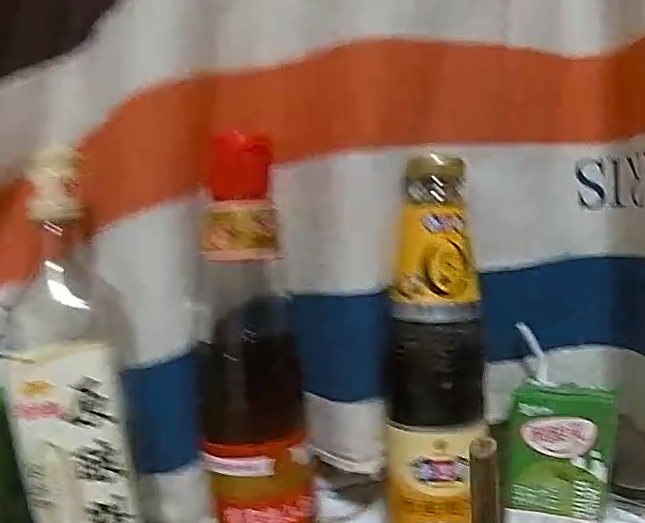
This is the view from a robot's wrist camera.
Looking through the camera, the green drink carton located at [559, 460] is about 32.1 cm away.
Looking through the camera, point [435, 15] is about 31.5 cm away.
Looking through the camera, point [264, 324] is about 30.1 cm away.
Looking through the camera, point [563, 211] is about 36.5 cm away.
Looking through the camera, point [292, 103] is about 33.4 cm away.
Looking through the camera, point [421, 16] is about 31.2 cm away.
